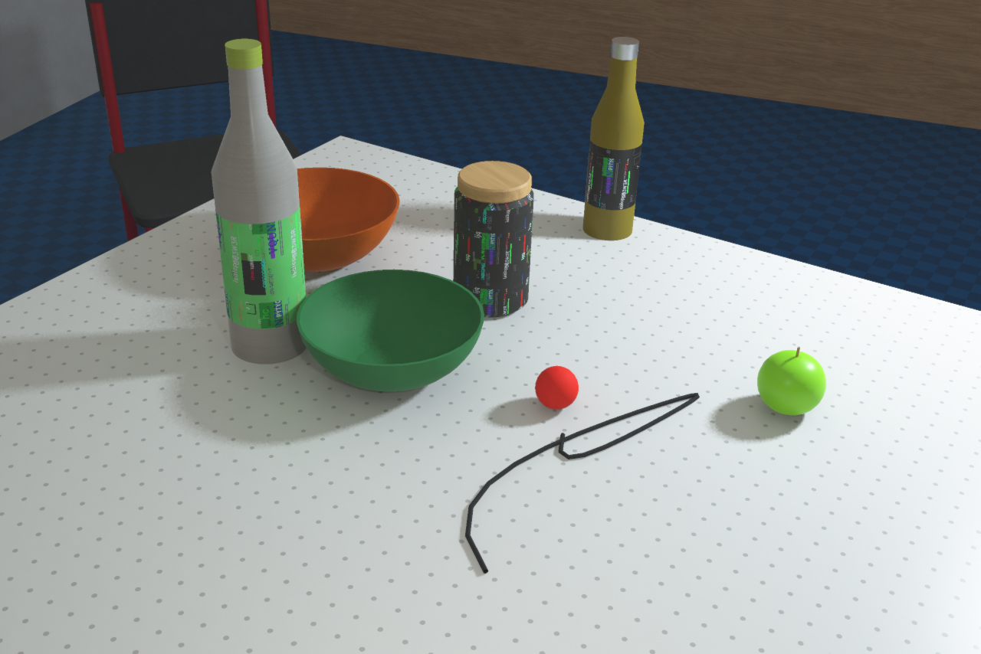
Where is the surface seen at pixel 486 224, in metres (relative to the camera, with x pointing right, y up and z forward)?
(-0.004, 0.101, 1.077)

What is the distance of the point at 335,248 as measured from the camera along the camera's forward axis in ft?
3.77

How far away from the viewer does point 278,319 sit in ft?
3.38

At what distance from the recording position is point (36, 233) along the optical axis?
328.0cm

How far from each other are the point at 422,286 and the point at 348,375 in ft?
0.54

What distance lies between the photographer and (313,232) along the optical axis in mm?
1280

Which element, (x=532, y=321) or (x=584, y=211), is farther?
(x=584, y=211)

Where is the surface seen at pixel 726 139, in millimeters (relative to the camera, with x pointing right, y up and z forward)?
(884, 701, 4089)

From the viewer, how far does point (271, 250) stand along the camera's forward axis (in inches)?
39.05

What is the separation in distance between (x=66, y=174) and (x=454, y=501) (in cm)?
315.8

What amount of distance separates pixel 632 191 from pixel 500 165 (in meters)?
0.23

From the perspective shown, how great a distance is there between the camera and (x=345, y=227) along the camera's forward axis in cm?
128.3

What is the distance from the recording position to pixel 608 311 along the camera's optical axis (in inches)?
45.56

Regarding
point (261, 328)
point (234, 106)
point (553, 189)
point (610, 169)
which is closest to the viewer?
point (234, 106)

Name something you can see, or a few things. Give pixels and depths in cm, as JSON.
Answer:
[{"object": "bottle", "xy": [615, 149], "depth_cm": 123.7}, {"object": "jar", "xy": [493, 234], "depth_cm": 108.2}]

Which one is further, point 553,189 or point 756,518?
point 553,189

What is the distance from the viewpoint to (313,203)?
1.29m

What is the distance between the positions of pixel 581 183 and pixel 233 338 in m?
2.76
